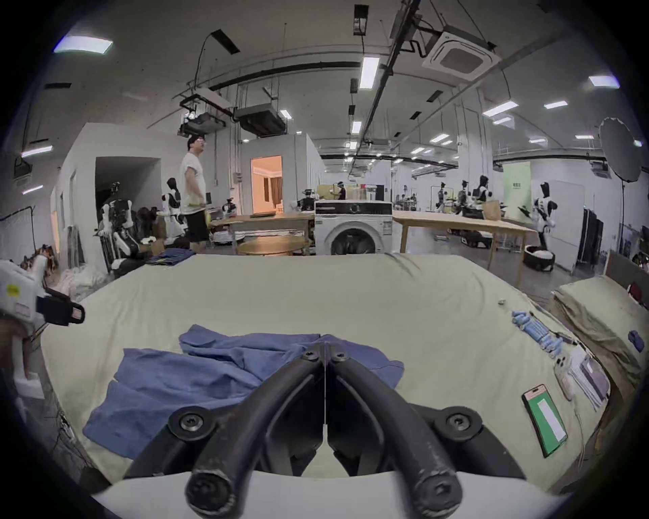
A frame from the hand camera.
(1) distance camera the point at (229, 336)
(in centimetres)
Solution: 40.6
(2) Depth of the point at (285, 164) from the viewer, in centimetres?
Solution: 572.2
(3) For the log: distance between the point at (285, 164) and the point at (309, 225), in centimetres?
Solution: 517.2
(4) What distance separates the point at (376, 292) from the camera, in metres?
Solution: 0.616
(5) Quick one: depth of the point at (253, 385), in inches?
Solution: 10.3
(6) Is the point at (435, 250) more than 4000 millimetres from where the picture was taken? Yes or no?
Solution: no
